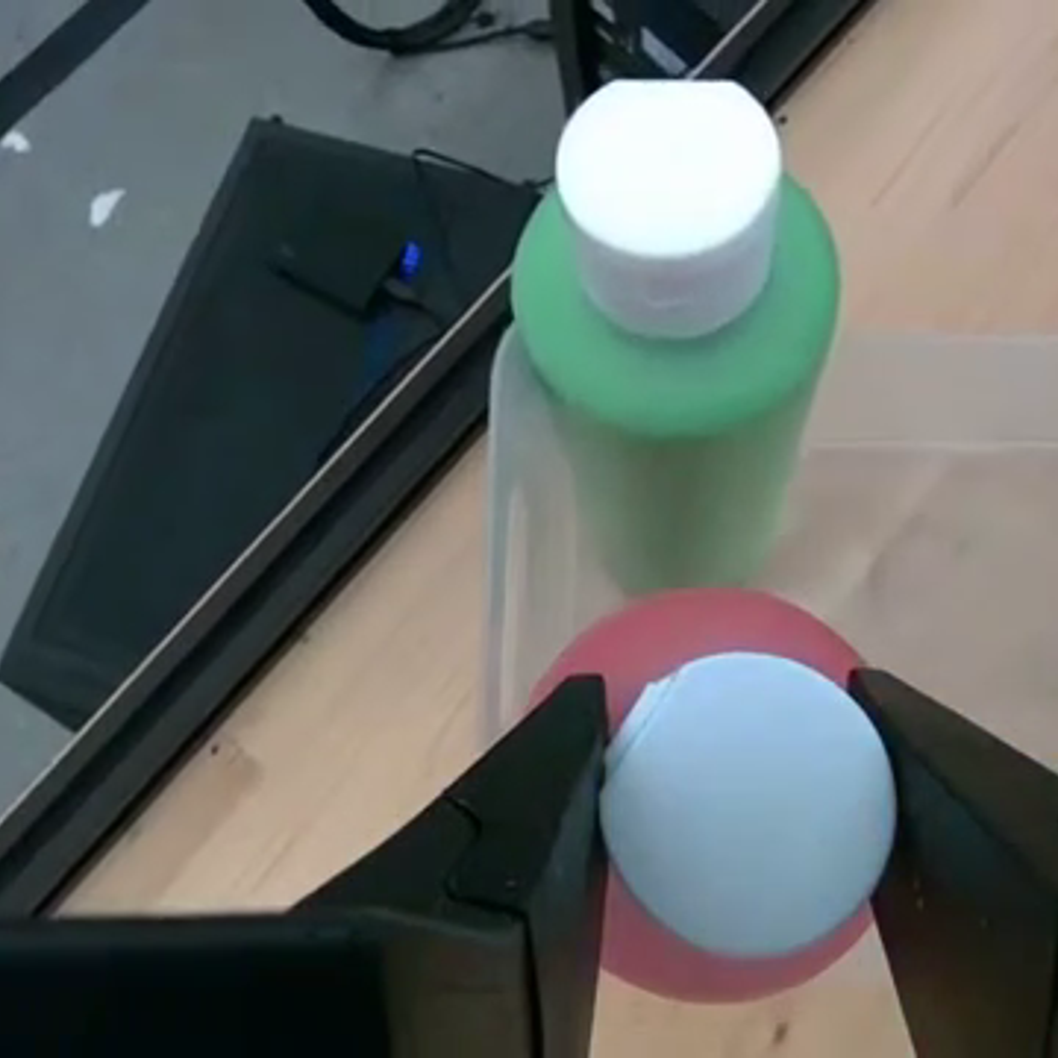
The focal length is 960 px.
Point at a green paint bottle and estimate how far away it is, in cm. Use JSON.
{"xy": [677, 254], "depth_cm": 11.5}
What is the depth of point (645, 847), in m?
0.08
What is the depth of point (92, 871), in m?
0.24
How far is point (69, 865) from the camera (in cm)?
23.9
